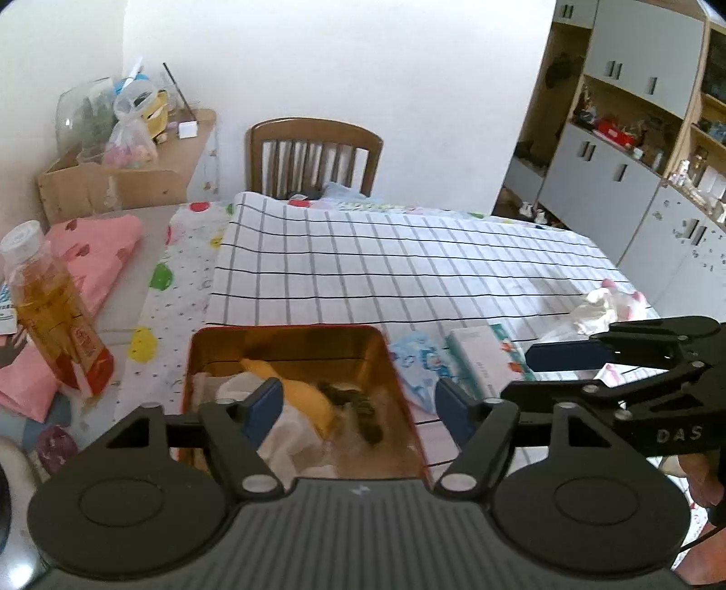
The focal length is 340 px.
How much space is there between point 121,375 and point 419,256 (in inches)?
18.28

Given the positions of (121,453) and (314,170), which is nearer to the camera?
(121,453)

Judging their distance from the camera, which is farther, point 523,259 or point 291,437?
point 523,259

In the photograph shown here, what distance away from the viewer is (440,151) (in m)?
1.308

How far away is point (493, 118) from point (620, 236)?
56.81 inches

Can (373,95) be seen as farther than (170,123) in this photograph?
Yes

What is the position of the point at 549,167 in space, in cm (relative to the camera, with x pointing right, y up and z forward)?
(161.9, 116.0, 241.6)

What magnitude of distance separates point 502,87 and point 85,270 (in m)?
1.527

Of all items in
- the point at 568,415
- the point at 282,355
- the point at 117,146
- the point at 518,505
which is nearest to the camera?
the point at 518,505

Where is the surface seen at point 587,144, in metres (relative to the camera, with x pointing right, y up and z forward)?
(1.752, 1.224, 1.975)

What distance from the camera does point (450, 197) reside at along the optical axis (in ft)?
4.862

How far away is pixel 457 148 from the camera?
1312 millimetres

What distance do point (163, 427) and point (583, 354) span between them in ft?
0.708

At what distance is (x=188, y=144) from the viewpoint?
74.7 cm

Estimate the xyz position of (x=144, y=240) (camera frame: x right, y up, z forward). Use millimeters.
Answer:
(-347, 100, 463)

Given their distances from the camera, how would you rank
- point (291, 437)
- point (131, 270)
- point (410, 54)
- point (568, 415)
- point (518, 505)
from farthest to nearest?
1. point (410, 54)
2. point (131, 270)
3. point (291, 437)
4. point (568, 415)
5. point (518, 505)

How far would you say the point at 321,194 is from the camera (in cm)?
113.2

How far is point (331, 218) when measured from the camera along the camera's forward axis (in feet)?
1.932

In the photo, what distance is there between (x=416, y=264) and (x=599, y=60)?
2712 millimetres

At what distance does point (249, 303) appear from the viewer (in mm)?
410

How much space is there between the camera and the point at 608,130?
5.911 ft

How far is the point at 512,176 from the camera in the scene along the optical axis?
2.887 metres

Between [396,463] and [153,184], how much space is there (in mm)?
614
